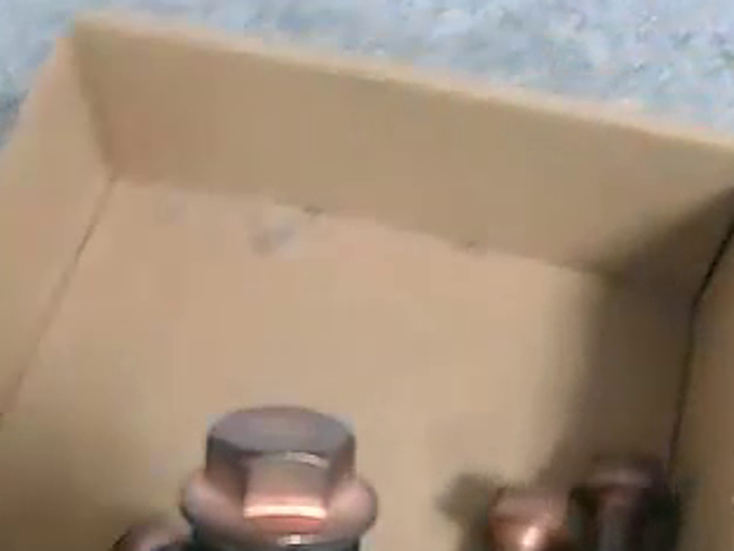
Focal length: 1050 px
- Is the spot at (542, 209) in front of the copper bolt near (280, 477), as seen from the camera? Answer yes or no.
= no
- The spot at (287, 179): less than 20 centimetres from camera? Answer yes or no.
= no
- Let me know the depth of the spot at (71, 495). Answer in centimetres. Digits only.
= 23.5
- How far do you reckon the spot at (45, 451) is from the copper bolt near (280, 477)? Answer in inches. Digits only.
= 5.9
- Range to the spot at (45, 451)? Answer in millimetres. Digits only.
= 241
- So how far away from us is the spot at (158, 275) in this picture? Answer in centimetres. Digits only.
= 26.9
